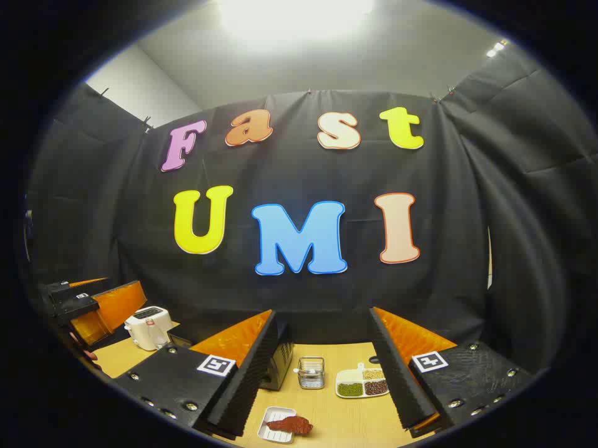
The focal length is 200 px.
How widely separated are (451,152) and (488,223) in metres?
0.36

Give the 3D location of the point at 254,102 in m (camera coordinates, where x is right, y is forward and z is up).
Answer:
(-0.238, 0.802, 0.680)

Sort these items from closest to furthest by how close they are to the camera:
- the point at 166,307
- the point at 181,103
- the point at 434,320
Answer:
the point at 434,320 → the point at 166,307 → the point at 181,103

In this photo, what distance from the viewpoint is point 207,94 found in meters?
1.62

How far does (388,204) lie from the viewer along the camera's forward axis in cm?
65.0

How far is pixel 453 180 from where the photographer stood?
1.890ft

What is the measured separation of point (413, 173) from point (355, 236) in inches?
14.04

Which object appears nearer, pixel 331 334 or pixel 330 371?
pixel 330 371

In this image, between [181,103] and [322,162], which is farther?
[181,103]

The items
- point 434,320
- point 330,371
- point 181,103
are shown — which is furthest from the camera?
point 181,103

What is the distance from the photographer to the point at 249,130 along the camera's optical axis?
771 mm

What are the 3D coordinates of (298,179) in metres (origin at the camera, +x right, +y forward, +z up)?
(-0.005, 0.715, 0.185)

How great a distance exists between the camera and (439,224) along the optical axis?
1.962ft

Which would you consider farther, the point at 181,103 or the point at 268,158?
the point at 181,103

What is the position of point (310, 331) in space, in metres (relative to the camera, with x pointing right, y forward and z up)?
(0.034, 0.653, -0.464)

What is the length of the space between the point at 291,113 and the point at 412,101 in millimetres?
582

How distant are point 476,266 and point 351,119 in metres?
0.84

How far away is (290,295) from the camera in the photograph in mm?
683

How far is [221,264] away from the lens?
736 millimetres

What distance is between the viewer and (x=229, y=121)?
80.5cm

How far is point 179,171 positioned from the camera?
810mm

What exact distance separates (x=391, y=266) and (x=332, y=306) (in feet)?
0.88

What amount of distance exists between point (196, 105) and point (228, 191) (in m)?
1.89
